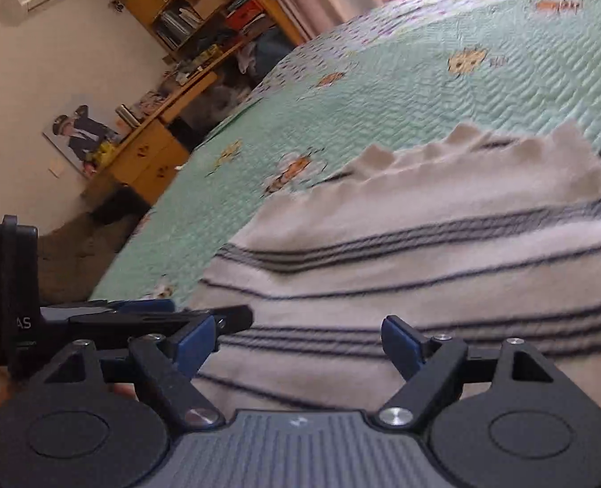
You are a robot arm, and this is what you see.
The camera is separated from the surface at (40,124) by 149.2cm.
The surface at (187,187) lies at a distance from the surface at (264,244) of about 56.9cm.
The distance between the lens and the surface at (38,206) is 148.4cm.
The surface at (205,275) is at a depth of 32.9cm.
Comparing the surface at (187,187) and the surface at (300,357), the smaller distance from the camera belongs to the surface at (300,357).
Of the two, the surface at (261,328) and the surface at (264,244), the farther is the surface at (264,244).
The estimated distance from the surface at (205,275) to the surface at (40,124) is 205.6cm.
